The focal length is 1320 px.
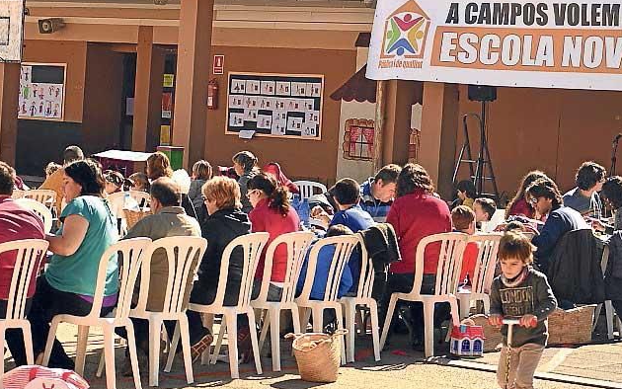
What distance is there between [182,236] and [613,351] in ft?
12.4

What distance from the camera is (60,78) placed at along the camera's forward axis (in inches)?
991

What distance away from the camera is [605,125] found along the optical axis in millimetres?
20678

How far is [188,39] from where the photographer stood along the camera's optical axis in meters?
18.8

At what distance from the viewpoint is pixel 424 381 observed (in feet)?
27.4

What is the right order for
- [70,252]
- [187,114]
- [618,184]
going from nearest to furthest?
[70,252] < [618,184] < [187,114]

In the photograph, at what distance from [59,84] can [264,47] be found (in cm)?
461

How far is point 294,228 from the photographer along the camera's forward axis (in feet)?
29.9

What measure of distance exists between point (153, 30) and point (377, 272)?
50.2 feet

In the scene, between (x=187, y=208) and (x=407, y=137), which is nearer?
(x=187, y=208)

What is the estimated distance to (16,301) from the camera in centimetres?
724

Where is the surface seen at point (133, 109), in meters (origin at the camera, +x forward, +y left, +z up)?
(25.01, 3.37, 1.62)

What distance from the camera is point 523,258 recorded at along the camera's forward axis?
6.47 meters

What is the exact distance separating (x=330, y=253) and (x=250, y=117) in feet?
48.1

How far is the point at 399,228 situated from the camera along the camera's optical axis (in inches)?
379

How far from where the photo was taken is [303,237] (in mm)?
8638

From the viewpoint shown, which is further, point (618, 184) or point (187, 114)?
point (187, 114)

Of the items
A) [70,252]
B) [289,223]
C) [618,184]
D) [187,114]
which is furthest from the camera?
[187,114]

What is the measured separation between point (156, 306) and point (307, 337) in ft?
3.16

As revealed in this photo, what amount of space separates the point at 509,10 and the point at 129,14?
9.37 metres

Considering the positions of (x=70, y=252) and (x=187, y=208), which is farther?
(x=187, y=208)

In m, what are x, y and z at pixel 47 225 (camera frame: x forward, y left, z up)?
(9.62, 1.92, -0.23)

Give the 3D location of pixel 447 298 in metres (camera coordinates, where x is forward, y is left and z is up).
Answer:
(9.50, -0.98, -0.75)
